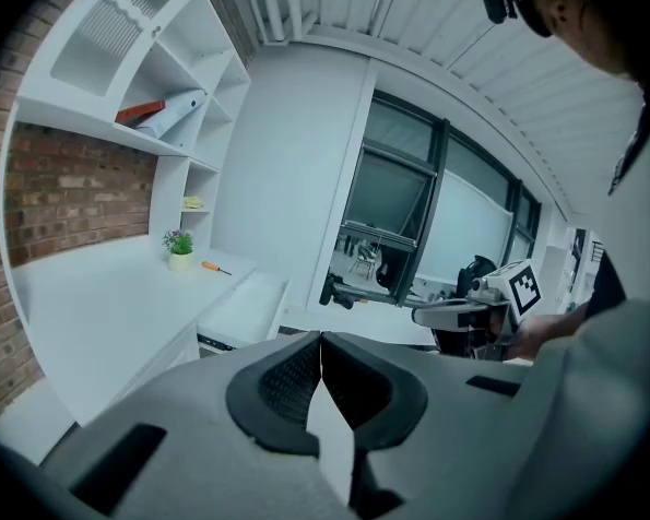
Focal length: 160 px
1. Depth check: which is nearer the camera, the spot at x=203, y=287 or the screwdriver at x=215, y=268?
The spot at x=203, y=287 is the nearer one.
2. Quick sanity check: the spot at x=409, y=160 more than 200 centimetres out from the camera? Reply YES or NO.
NO.
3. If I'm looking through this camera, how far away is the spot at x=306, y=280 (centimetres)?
The depth is 132.6 centimetres.
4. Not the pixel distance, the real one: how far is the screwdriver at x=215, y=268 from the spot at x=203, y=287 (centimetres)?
Somewhere around 17.2 centimetres.
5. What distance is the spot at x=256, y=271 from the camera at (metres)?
Depth: 0.954 metres.
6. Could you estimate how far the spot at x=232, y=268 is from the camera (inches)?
I'd say 30.7 inches.
